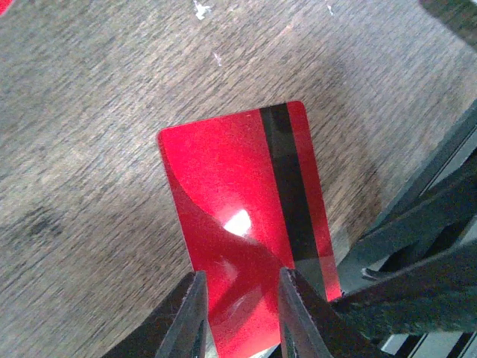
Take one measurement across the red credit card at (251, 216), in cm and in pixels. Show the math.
True size ≈ 8.5 cm
Edges: (229, 115), (279, 342)
Size in the image = √((279 − 229)² + (342 − 115)²) = 232 px
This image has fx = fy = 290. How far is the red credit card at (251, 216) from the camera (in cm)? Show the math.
Depth = focal length × true size / size in the image = 290 × 8.5 / 232 = 10.6 cm
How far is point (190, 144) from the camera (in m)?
0.093
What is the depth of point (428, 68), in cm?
12.8
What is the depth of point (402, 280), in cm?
7.1
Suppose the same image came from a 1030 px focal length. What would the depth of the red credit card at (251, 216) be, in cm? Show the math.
Depth = focal length × true size / size in the image = 1030 × 8.5 / 232 = 37.7 cm
